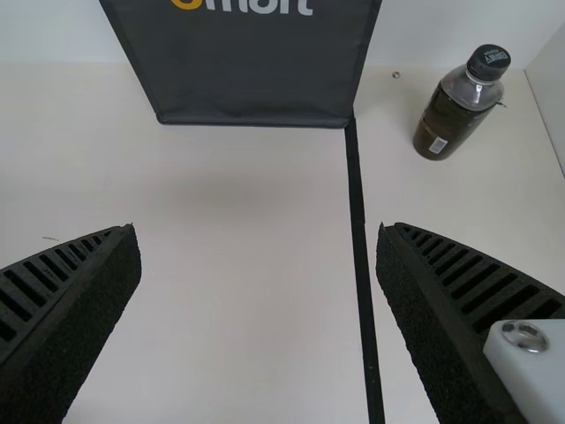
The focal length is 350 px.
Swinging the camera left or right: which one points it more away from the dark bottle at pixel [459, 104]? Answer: left
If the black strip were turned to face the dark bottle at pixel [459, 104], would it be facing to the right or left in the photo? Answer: right
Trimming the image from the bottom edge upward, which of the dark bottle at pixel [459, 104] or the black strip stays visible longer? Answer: the dark bottle
